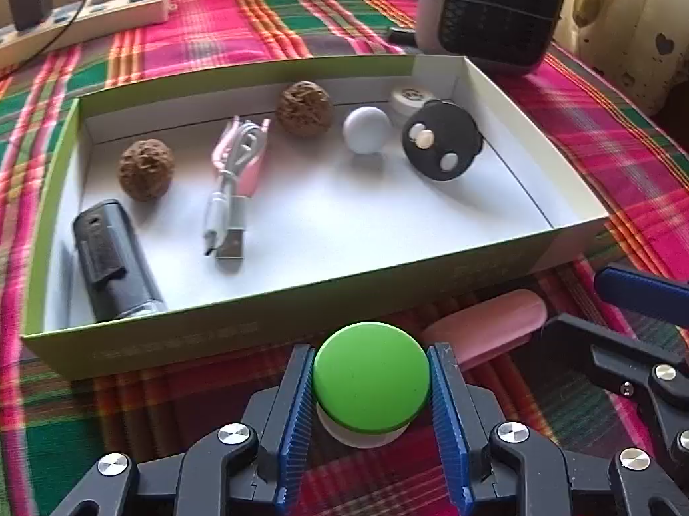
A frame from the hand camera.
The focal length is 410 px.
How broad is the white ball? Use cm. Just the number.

2.7

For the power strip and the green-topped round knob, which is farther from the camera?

power strip

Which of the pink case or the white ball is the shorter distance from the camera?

pink case

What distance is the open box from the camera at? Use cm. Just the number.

13.2

